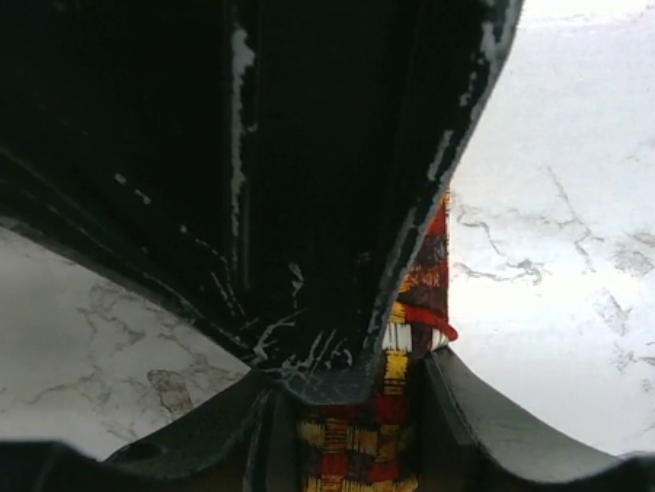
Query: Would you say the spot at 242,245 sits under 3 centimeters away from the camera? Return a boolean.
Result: false
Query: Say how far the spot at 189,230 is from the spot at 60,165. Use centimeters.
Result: roughly 1.7 centimeters
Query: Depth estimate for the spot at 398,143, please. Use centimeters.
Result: roughly 6.7 centimeters
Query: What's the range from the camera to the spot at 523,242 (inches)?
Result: roughly 6.0 inches
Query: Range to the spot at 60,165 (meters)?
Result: roughly 0.070 meters
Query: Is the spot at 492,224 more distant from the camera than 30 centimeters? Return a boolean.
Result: false
